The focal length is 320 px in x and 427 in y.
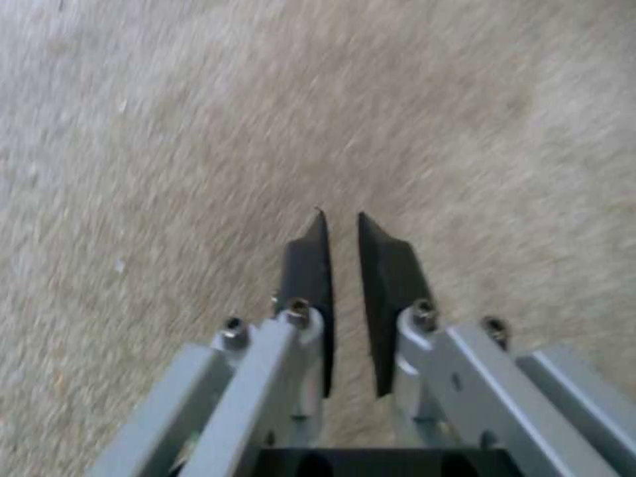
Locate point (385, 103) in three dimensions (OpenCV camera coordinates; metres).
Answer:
(0.052, -0.078, 0.250)

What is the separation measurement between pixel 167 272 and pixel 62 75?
0.608 feet

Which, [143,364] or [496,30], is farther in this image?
[496,30]

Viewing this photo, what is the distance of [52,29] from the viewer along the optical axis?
29.9 centimetres

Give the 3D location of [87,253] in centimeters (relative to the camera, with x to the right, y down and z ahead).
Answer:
(-16.2, 0.8, 22.5)

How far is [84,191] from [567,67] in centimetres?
38.9

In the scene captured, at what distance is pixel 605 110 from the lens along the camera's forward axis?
9.69 inches

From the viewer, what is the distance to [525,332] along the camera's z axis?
187 millimetres

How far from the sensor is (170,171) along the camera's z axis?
23.9 centimetres

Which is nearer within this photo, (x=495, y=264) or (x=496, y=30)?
(x=495, y=264)

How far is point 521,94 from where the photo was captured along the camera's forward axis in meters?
0.252

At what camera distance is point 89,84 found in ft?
0.897

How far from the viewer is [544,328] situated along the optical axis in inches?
7.41

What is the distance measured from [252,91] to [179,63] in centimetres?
7.2

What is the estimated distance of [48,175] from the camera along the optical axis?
9.71 inches

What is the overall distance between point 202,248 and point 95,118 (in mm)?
136

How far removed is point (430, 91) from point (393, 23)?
6.7 cm

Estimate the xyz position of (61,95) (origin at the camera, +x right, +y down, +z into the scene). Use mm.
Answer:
(-218, -91, 271)

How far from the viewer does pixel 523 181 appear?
0.734 feet

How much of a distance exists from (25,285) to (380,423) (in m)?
0.245
